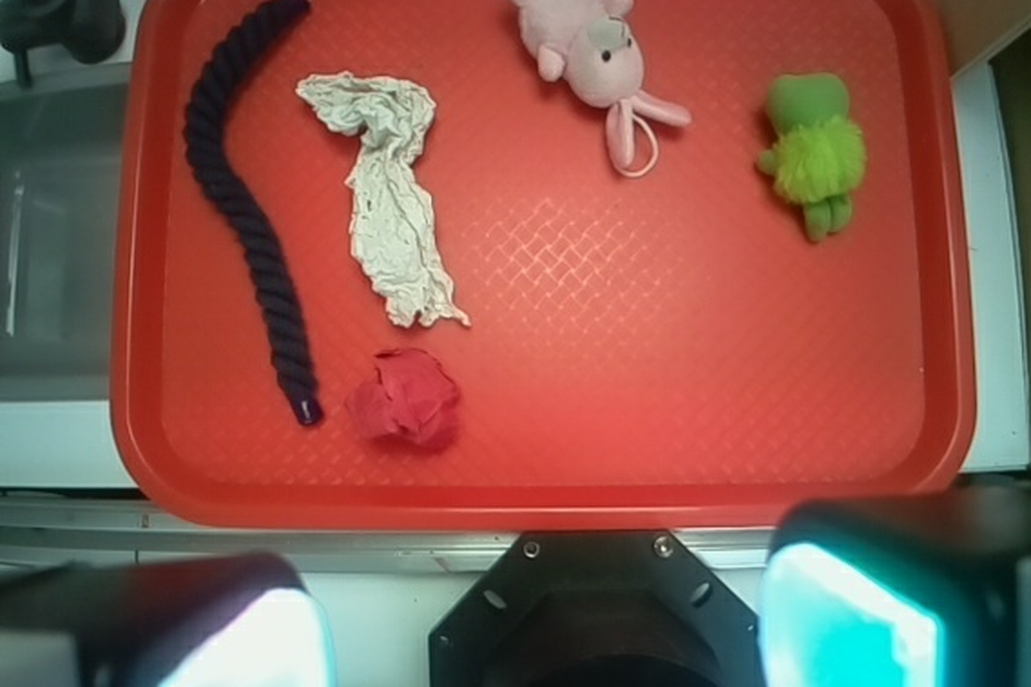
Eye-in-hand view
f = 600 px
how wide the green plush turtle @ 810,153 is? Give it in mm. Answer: 47 mm.
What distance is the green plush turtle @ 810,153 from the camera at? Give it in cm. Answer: 25.9 cm.
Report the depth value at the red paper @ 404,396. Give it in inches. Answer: 9.3 in.
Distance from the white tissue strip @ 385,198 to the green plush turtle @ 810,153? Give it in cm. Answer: 19.1 cm.
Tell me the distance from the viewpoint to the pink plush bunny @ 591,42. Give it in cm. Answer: 25.6 cm.
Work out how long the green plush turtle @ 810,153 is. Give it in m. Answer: 0.075 m.
